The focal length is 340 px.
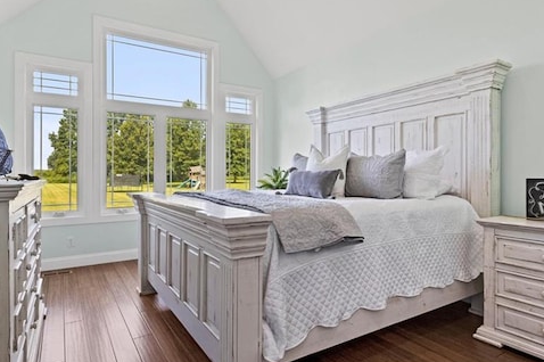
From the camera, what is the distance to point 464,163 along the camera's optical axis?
2743 millimetres

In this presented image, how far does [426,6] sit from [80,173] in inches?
157

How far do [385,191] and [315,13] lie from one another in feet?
8.05

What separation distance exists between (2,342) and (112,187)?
3.23 m

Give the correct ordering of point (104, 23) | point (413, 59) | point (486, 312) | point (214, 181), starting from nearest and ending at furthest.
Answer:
point (486, 312), point (413, 59), point (104, 23), point (214, 181)

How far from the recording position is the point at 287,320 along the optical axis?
153cm

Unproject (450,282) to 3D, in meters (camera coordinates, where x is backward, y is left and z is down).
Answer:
(-2.29, -1.18, 0.67)

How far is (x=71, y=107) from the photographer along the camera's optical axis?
3861mm

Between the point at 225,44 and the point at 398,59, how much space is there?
2454 millimetres

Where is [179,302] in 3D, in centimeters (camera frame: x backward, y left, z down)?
(-207, 56, 73)

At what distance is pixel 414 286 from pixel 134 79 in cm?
389

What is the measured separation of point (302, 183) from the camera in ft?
9.01

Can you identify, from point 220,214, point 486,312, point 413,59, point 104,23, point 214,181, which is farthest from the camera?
point 214,181

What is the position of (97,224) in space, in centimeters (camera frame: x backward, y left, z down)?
(-397, 202, 51)

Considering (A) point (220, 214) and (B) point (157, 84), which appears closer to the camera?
(A) point (220, 214)

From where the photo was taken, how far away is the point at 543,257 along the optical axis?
1.93 m

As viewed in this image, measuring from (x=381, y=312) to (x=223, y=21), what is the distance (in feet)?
14.1

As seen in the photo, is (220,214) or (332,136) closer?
(220,214)

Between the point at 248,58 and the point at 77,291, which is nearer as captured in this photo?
the point at 77,291

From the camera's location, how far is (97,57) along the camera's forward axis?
3914 millimetres

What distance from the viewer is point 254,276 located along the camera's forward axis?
1.36 m

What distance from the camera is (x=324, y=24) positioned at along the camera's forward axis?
13.1 feet

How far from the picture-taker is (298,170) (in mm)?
3127
